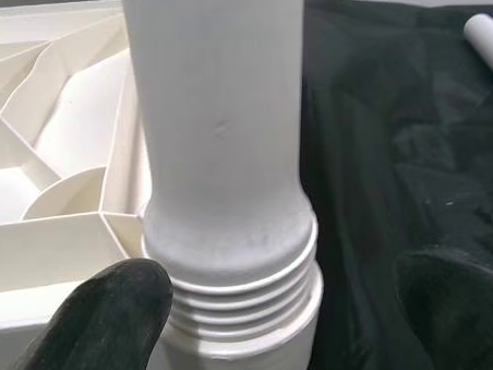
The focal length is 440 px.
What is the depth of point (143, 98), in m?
0.094
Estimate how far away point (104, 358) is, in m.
0.064
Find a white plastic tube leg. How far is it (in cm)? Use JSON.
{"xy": [216, 35], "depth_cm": 7.9}
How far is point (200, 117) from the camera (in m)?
0.088
